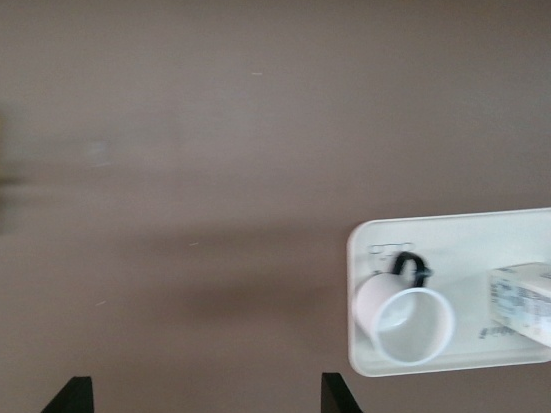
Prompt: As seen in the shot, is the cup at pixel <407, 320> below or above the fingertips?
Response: above

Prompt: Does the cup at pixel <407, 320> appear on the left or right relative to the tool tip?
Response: right

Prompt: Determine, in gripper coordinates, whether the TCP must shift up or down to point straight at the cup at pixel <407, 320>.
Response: down

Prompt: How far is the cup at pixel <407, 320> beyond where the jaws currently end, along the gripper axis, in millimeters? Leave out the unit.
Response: 362

